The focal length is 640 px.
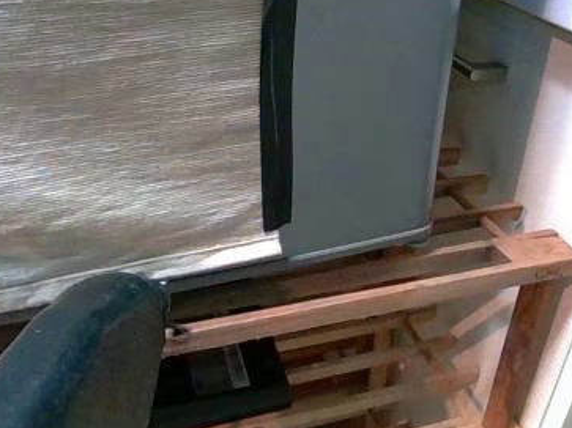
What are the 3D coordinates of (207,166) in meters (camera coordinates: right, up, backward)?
(-0.036, 0.022, -0.302)

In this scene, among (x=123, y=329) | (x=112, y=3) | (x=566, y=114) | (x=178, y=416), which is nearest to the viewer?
(x=123, y=329)

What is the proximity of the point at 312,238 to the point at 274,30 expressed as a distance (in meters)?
0.114

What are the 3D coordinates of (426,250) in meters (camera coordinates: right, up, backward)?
(0.087, -0.023, -0.391)

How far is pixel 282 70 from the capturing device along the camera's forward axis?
0.951 ft

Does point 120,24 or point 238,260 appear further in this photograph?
point 238,260

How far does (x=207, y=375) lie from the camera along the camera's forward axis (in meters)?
0.496

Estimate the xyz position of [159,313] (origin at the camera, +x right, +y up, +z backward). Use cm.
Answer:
(-1.9, -1.5, -9.8)

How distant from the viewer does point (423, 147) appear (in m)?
0.350

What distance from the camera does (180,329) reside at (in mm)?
340

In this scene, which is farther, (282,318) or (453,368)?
(453,368)

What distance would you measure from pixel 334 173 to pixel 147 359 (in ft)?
0.804

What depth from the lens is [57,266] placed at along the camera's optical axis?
303 mm

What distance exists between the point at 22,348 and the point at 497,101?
1.471 ft

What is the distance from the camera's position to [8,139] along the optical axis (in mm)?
270

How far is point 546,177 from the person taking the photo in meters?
0.425

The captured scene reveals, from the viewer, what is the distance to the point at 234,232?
32.2cm

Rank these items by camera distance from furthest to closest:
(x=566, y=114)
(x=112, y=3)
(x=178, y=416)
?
(x=178, y=416) → (x=566, y=114) → (x=112, y=3)

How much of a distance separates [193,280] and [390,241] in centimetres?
11.7

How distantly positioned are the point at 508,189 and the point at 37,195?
1.078ft

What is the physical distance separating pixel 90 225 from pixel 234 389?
9.49 inches

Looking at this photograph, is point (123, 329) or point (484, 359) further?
point (484, 359)

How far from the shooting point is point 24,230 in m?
0.290
